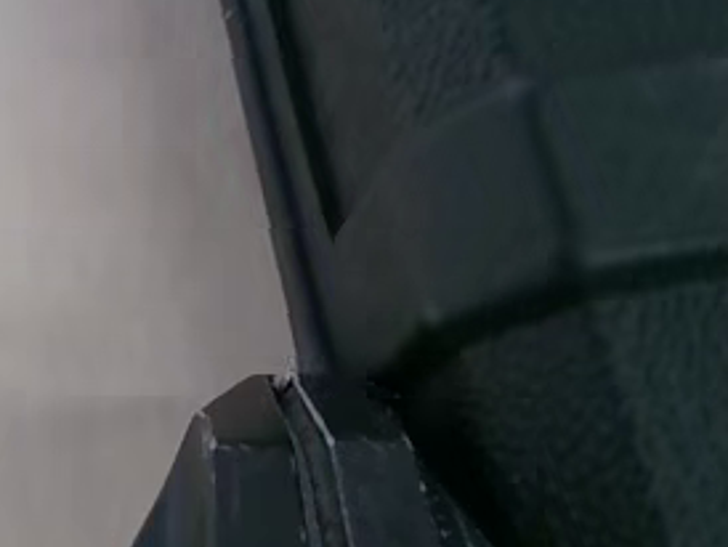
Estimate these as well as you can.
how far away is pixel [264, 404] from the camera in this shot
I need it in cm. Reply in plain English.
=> Relative to the camera, pixel [264, 404] sits at a depth of 7.9 cm.
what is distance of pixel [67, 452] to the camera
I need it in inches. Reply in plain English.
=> Looking through the camera, pixel [67, 452] is about 4.3 in away.
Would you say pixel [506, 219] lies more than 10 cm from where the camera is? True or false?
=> false
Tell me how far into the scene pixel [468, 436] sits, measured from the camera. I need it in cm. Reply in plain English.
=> The distance between the lens and pixel [468, 436] is 7.9 cm.
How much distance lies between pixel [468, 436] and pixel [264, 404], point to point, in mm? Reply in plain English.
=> As the crow flies, pixel [468, 436] to pixel [264, 404] is 15 mm.
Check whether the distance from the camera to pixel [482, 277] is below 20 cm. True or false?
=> true
